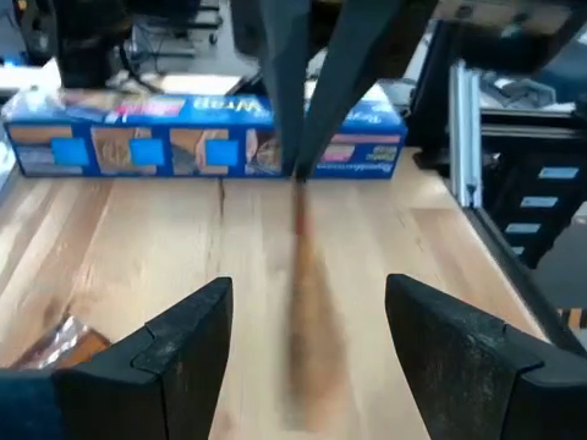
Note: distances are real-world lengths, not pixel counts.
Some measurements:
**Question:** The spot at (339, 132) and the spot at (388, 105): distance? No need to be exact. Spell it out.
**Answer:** Seven centimetres.

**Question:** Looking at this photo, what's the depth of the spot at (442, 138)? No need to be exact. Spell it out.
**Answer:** Forty-three centimetres.

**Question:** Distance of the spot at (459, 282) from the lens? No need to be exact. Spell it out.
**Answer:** Thirty centimetres.

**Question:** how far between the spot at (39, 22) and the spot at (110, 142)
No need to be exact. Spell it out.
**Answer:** Thirteen centimetres.

